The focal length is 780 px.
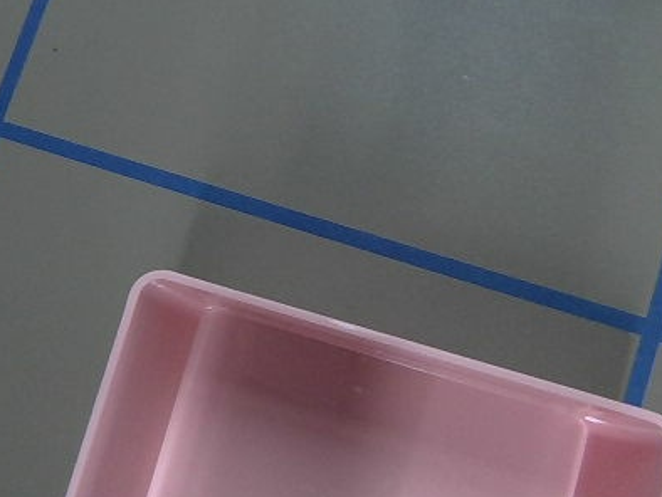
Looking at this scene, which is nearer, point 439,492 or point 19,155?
point 439,492

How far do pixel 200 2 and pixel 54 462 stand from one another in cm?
28.8

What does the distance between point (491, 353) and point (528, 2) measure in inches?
8.15

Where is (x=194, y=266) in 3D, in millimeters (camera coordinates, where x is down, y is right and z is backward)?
(10, -80, -454)

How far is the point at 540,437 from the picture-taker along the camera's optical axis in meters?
0.426

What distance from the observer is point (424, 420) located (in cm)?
43.1

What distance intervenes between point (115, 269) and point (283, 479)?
0.156 m

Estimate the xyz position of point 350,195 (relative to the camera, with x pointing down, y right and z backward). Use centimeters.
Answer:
(-3.1, 1.1, -45.3)

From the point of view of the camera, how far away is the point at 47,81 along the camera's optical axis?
18.68 inches

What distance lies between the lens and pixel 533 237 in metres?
0.444

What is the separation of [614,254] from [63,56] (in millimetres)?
348

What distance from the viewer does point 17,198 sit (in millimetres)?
466

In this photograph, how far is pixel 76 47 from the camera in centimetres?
47.6

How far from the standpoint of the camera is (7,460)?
1.463ft

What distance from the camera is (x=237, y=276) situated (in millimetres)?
451

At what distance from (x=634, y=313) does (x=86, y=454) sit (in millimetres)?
297

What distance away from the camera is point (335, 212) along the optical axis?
453 mm

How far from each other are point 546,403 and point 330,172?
0.583 ft

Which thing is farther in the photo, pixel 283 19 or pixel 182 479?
pixel 283 19

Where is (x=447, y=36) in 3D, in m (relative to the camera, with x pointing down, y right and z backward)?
(-0.126, 0.069, -0.462)
